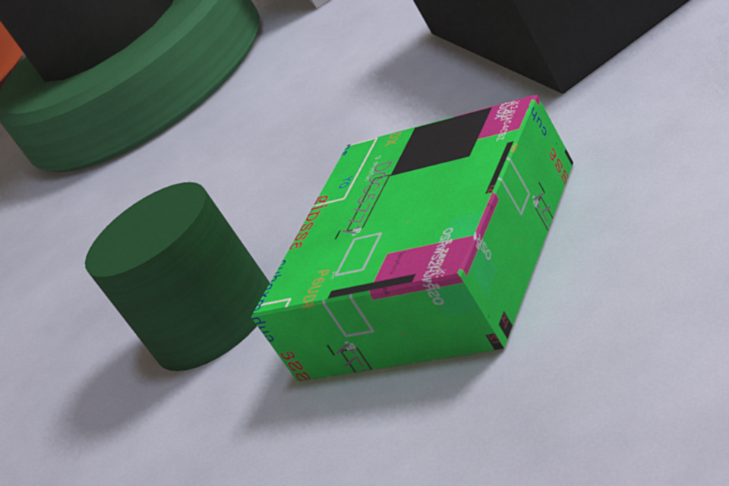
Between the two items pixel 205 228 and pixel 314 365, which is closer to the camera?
pixel 314 365

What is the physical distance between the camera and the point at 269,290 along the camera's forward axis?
0.427 metres

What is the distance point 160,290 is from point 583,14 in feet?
0.552

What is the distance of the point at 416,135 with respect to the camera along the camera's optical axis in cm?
45.8

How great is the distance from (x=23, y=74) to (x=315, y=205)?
30.5cm

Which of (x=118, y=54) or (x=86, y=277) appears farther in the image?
(x=118, y=54)

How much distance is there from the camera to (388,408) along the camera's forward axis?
0.402 meters

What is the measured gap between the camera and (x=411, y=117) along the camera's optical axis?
1.764 feet

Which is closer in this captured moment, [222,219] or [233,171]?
[222,219]

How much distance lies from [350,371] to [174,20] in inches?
11.17

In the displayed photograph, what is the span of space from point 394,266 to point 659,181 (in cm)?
8.4

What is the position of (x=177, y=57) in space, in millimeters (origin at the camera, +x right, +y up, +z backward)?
(-83, 83, -644)

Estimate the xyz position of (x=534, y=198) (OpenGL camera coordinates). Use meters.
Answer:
(0.050, 0.013, -0.426)

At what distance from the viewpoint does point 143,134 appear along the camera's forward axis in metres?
0.650

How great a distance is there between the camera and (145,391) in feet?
1.567

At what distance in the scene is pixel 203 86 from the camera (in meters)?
0.653

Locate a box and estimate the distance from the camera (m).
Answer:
(418, 244), 0.404 m

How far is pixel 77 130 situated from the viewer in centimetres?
64.9
